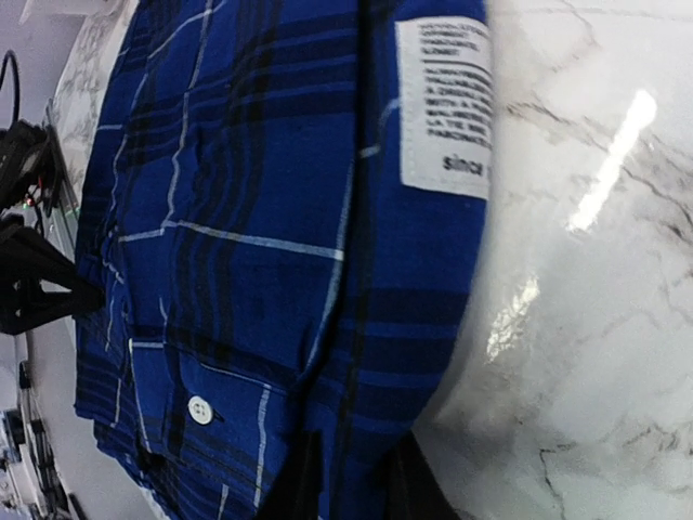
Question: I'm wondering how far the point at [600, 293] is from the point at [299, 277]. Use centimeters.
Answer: 8.7 centimeters.

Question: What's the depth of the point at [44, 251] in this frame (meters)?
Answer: 0.205 meters.

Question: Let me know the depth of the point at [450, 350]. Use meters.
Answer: 0.094 meters.

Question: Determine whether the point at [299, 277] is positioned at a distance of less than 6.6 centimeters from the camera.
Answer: No.

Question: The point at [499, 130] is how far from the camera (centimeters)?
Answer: 9.5 centimeters.

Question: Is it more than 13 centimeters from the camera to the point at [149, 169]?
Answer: Yes.

